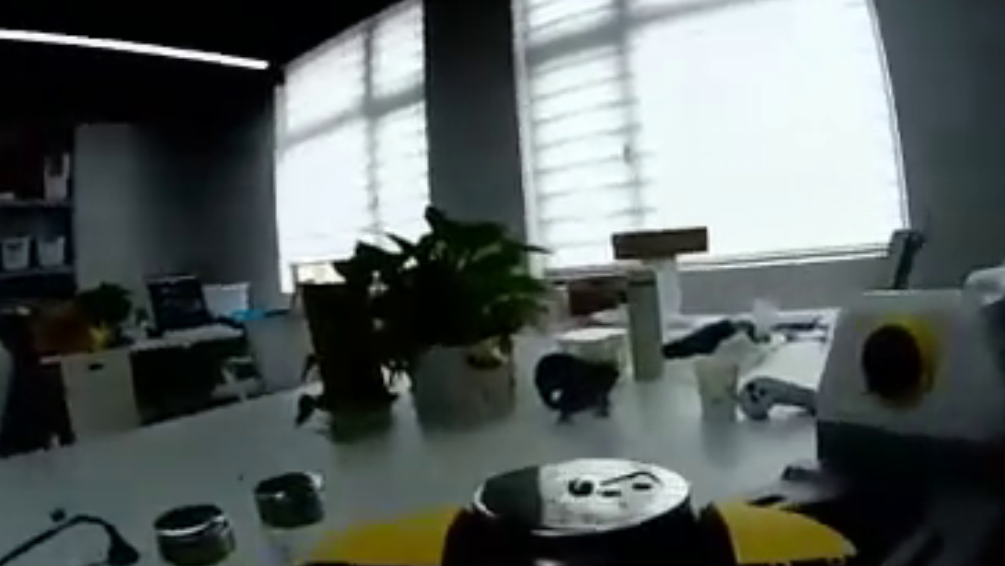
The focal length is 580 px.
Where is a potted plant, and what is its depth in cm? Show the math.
Position in the image: (454, 294)
Endpoints: (423, 236), (510, 405)
Size in pixels = √((510 - 423)² + (405 - 236)²) = 190 px
True size ≈ 33.1 cm
Distance = focal length × true size / size in pixels = 580 × 33.1 / 190 = 101.0 cm
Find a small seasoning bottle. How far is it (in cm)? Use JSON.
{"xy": [288, 501], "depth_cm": 33.3}
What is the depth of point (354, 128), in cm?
345.8
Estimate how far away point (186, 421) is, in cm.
93.0
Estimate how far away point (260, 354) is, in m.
1.51
